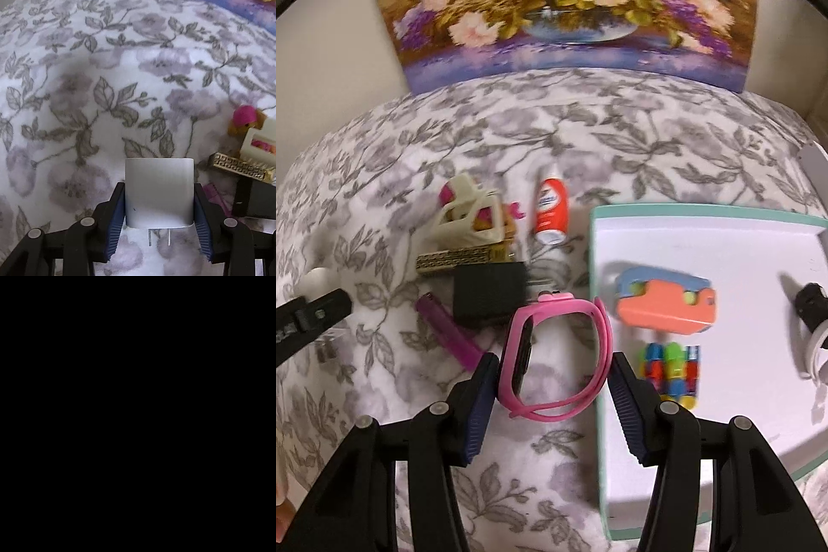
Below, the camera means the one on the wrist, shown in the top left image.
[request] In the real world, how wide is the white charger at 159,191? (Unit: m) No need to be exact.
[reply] about 0.04 m
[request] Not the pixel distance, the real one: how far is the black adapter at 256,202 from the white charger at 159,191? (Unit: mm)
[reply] about 120 mm
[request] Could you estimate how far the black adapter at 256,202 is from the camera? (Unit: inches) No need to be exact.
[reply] about 6 in
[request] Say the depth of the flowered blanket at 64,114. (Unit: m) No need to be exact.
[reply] about 0.20 m
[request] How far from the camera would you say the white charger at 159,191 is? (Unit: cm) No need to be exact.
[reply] about 10 cm
